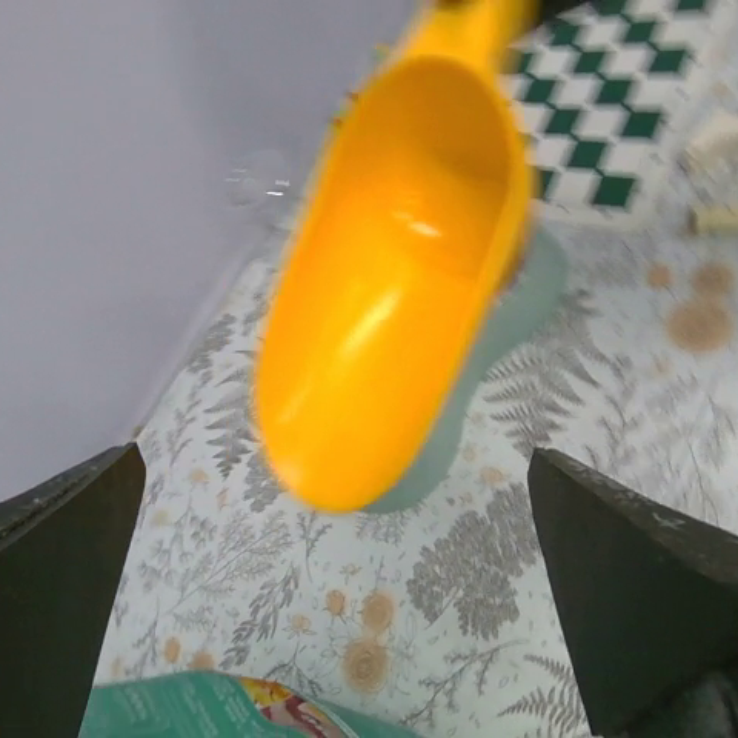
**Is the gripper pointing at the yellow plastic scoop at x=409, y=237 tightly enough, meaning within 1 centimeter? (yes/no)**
no

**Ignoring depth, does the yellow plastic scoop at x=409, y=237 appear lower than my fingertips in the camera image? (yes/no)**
no

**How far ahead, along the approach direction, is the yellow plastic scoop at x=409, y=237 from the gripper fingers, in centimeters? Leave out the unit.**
7.5

